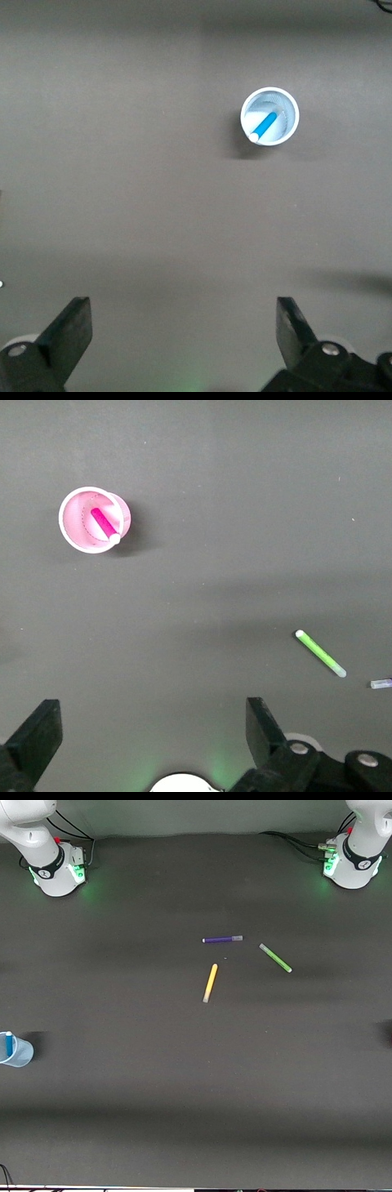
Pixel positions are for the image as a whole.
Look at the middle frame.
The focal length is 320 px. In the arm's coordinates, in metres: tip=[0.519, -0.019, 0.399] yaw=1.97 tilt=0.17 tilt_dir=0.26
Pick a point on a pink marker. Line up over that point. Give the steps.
Pink marker: at (105, 524)
Spot straight below the gripper: (174, 575)
Error right in the image ≈ -0.100 m
Error up in the image ≈ 0.091 m
Image right, in the arm's axes = (cos(yaw), sin(yaw)) = (cos(1.97), sin(1.97)) = (-0.389, 0.921)
Image up, in the arm's axes = (-sin(yaw), cos(yaw)) = (-0.921, -0.389)
Move = error right × image right + error up × image up = -0.100 × (-0.389, 0.921) + 0.091 × (-0.921, -0.389) = (-0.045, -0.127) m
Goal = tip + move = (0.519, -0.019) + (-0.045, -0.127) = (0.474, -0.146) m
Distance to move = √((-0.045)² + (-0.127)²) = 0.135 m
Lined up before the move (within 0.02 m)? 0.135 ≥ 0.02, so no
